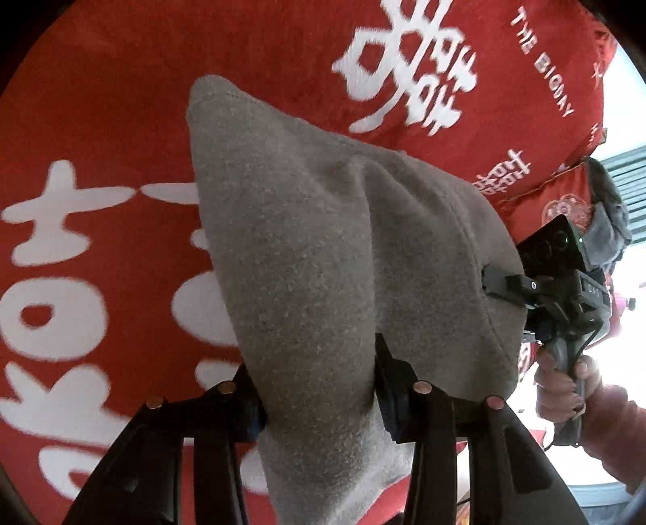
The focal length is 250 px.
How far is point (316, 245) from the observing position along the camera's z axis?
0.323 feet

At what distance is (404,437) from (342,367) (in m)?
0.04

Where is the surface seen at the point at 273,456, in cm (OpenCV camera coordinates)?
(-2.2, 7.8, 8.5)

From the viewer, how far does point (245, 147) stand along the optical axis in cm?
9.8

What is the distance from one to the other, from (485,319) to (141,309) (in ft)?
0.87

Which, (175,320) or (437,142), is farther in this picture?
(437,142)

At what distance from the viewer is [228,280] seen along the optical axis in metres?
0.10

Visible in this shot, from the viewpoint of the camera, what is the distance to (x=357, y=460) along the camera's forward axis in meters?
0.09

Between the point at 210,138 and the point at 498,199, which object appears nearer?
the point at 210,138

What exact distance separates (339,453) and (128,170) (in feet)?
0.86

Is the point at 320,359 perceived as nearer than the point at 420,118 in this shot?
Yes

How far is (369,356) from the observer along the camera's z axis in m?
0.10

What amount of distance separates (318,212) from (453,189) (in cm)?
13.5

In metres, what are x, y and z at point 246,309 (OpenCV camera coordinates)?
(-0.031, 0.013, 0.093)

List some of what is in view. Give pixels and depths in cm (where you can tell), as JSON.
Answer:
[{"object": "red bedspread", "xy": [100, 120]}, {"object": "small grey knit garment", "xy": [307, 225], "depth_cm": 9.9}]

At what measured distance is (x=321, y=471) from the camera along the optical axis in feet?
0.27

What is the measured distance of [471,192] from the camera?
18.8 cm

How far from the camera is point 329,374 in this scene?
9.2 cm
